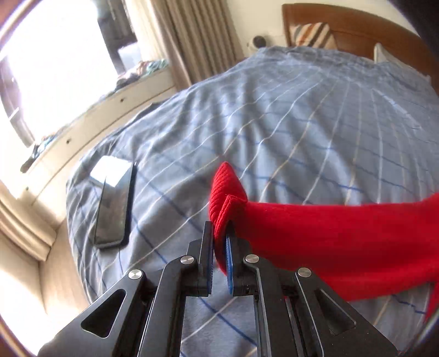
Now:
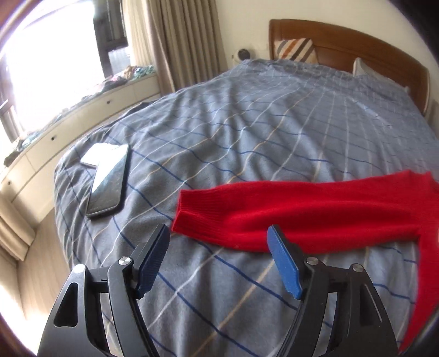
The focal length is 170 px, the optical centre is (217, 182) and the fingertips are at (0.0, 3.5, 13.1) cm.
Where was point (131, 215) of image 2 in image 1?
[133, 258]
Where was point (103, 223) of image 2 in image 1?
[110, 257]
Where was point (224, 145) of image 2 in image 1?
[238, 165]
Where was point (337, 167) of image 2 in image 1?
[369, 197]
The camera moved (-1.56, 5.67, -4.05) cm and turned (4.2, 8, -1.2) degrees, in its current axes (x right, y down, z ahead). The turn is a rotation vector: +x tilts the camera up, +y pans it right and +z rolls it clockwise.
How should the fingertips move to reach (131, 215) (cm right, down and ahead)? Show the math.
Same point in image 1: (133, 258)
Lens distortion: too large to triangulate
Depth ≈ 18.7 cm
Right of the camera ≈ -10.6 cm
Down from the camera ≈ 4.1 cm
From the fingertips = (right, down, depth) - fingertips = (-10.6, 4.1, 18.7) - (0.0, 3.5, 13.1) = (-10.6, 0.6, 5.6) cm
Between the fingers? no
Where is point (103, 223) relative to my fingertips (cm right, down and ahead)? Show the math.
Same point in image 1: (110, 257)
Lens distortion: too large to triangulate
Depth ≈ 19.5 cm
Right of the camera ≈ -16.1 cm
Down from the camera ≈ 5.8 cm
From the fingertips = (right, down, depth) - fingertips = (-16.1, 5.8, 19.5) - (0.0, 3.5, 13.1) = (-16.1, 2.3, 6.4) cm
Between the fingers? no
